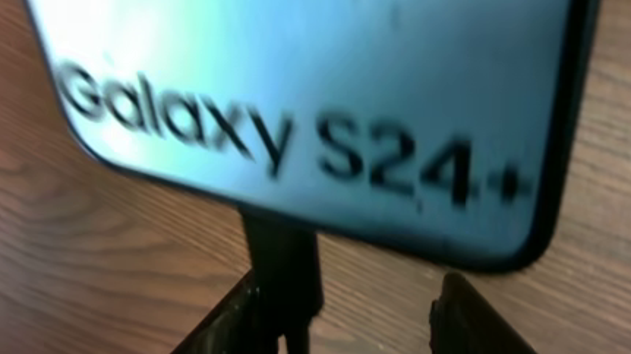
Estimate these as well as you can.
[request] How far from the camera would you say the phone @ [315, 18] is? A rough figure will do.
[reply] 2 inches.
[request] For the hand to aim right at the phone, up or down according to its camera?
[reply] Up.
